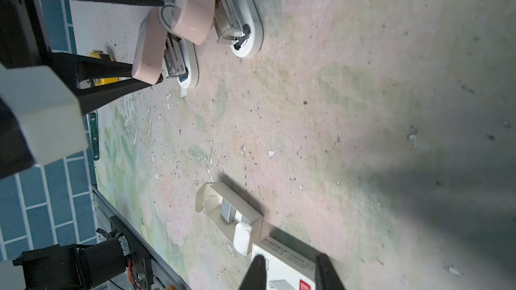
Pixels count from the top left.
Query: Discarding the one that sits higher in the picture, which of the printed white sleeve @ (291, 289) or the staples @ (229, 212) is kept?
Result: The printed white sleeve.
Query: Trimming the image upward from its lower edge, which of the printed white sleeve @ (291, 289) or the staples @ (229, 212) is the first to be trimmed off?
Result: The printed white sleeve.
